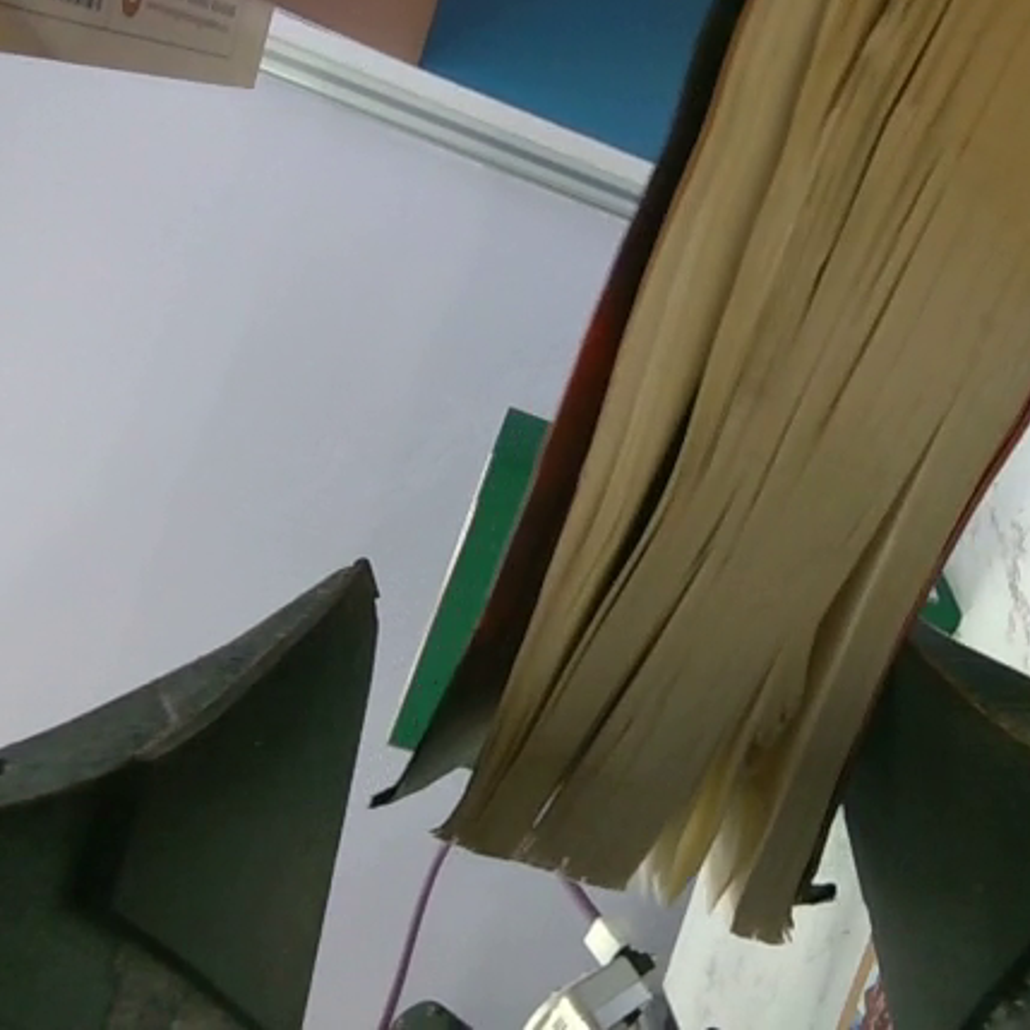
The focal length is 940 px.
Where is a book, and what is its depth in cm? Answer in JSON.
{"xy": [942, 87], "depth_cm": 8.4}
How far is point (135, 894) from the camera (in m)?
0.072
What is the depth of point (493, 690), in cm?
10.9
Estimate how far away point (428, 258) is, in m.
0.890
